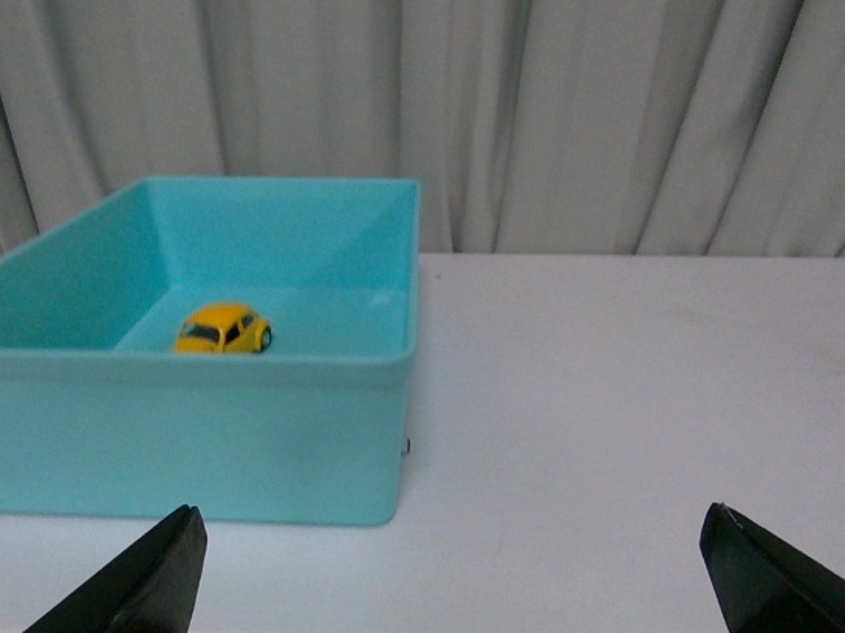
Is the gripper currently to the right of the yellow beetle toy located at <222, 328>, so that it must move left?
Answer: yep
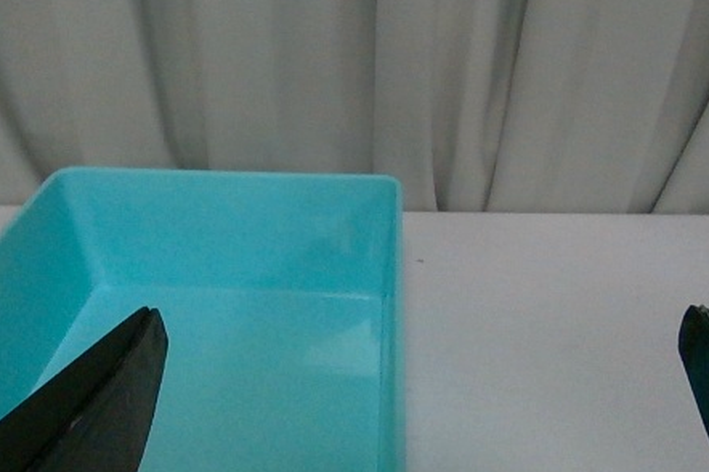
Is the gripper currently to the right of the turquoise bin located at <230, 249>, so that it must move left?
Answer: yep
